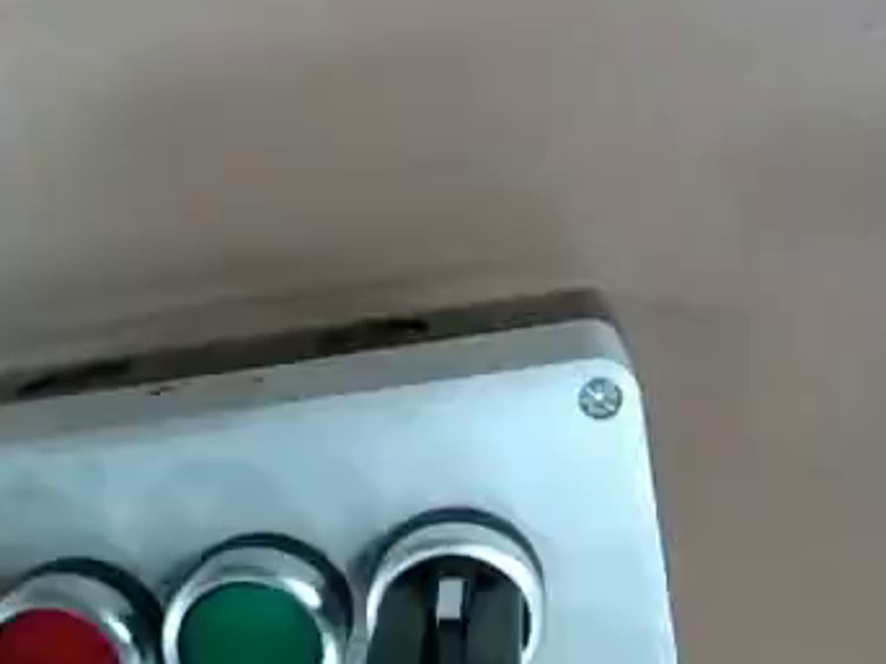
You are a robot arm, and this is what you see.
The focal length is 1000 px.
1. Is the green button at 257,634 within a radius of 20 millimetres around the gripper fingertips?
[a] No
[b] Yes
a
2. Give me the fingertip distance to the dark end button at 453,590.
0.008 metres.
